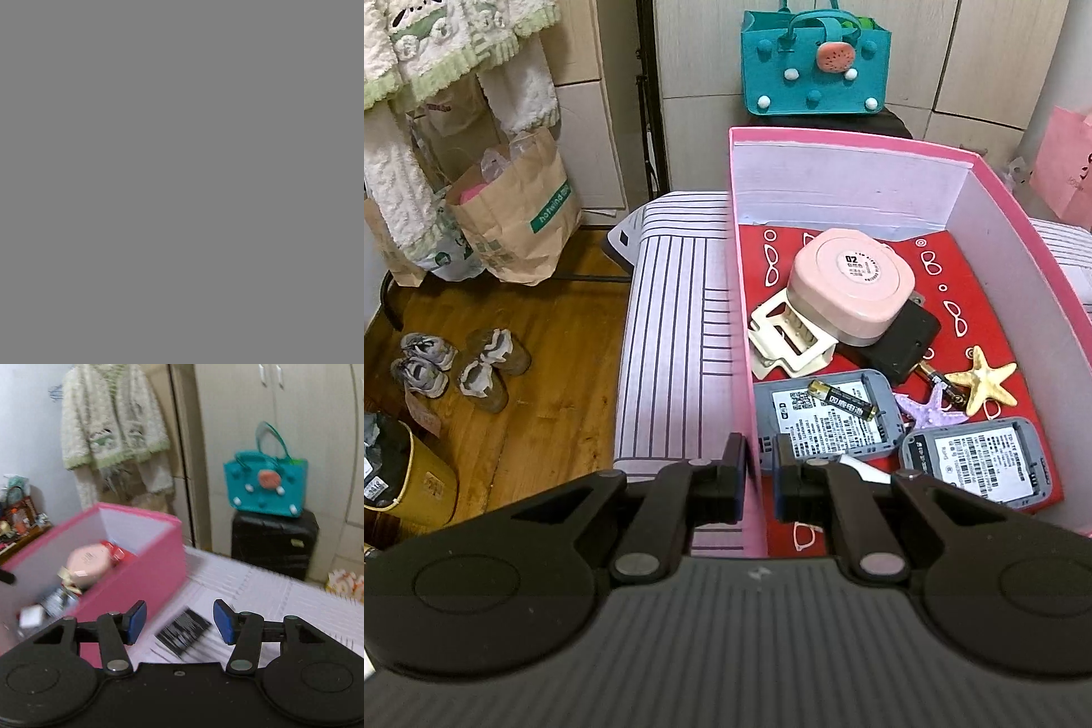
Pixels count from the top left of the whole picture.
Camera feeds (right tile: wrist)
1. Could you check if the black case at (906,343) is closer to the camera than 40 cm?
yes
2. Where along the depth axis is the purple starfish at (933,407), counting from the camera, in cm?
approximately 24.2 cm
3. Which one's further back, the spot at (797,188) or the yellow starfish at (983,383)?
the spot at (797,188)
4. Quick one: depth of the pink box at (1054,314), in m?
approximately 0.205 m
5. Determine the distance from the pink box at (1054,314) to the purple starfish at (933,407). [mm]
approximately 104 mm
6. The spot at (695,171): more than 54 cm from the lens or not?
yes
